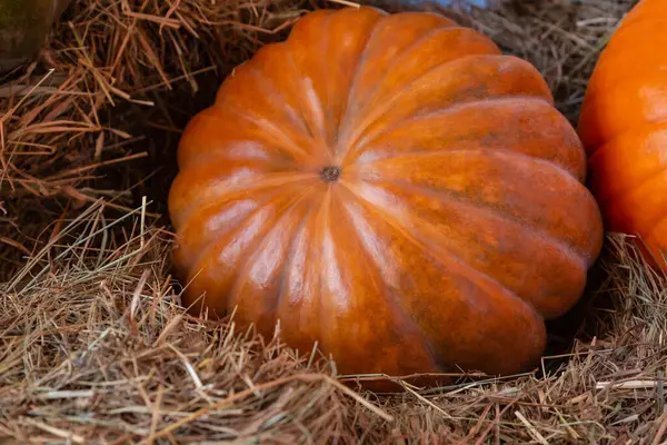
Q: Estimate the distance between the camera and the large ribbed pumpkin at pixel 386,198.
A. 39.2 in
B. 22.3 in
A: A.
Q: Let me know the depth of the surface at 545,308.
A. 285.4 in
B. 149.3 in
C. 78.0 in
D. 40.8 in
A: D.
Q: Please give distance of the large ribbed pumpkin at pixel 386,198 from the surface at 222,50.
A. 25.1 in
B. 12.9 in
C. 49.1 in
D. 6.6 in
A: B.
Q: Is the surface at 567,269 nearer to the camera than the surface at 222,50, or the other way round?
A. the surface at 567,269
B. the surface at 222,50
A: A.
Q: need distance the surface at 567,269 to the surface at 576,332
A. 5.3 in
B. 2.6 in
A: A.
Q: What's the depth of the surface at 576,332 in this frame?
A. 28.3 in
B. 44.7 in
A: B.
